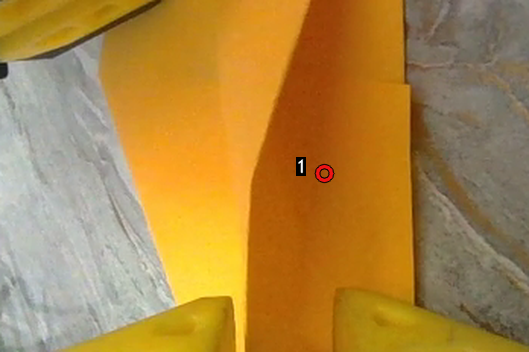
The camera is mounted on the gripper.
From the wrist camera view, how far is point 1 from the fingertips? I'd put it at 2.4 cm.
